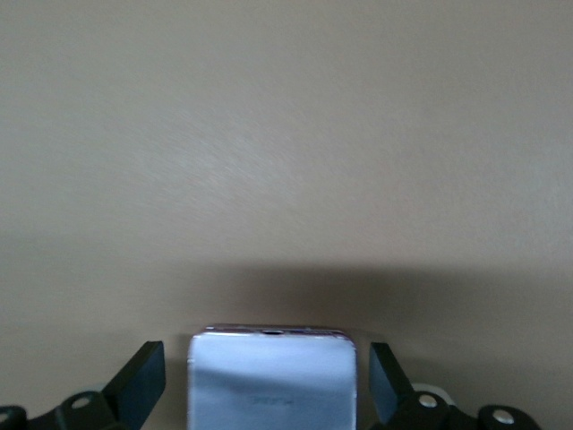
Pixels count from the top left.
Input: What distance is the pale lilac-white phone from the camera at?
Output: approximately 0.142 m
